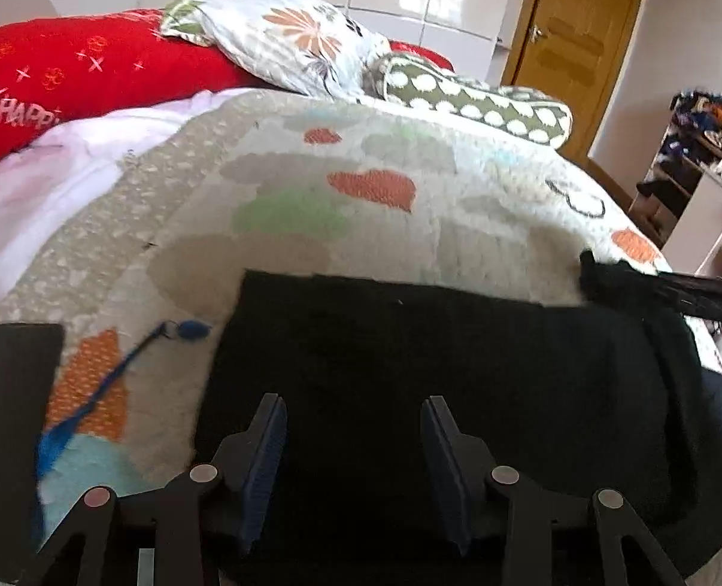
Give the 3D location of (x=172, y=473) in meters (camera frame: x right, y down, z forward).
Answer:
(-0.085, 0.080, 0.136)

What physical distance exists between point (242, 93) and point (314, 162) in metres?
0.32

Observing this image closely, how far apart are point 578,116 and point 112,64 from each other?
315.4 cm

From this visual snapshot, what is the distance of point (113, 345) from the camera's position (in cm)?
18.0

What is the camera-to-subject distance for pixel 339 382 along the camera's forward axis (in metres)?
0.17

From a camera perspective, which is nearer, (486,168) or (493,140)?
(486,168)

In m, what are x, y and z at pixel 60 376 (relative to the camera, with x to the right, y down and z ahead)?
(-0.173, 0.044, 0.156)

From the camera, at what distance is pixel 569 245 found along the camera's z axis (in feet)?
1.17

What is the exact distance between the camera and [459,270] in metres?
0.29

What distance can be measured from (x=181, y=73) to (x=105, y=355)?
0.58m

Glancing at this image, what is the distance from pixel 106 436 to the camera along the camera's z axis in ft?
0.46

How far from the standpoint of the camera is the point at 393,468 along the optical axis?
0.14 m

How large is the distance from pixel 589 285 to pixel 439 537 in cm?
27.5

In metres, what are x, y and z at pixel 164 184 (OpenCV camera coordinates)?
(-0.193, -0.111, 0.320)

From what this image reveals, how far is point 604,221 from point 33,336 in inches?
24.67

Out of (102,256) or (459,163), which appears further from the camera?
(459,163)

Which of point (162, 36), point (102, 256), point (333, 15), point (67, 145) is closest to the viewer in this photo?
point (102, 256)

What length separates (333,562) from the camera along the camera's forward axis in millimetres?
111

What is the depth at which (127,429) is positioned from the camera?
145 mm

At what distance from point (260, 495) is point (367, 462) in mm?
75

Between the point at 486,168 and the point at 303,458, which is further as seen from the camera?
the point at 486,168

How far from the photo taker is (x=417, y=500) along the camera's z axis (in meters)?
0.13

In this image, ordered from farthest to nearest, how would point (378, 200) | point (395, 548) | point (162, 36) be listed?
point (162, 36), point (378, 200), point (395, 548)
